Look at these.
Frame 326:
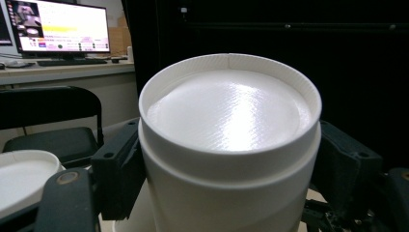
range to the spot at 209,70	11.4 centimeters
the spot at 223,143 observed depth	7.2 centimeters
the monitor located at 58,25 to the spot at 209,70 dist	187.0 centimeters
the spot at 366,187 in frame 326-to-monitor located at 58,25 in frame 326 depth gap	144.1 centimeters
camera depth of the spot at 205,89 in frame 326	9.4 centimeters
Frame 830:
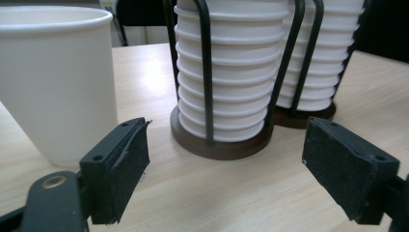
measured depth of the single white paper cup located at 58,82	13.0 centimeters
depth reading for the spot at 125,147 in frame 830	7.6 centimeters
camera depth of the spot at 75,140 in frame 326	112.1 centimeters
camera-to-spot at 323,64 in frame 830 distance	20.1 centimeters
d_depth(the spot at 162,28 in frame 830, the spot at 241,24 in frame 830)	137.0 centimeters
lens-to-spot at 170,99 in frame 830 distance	27.5 centimeters
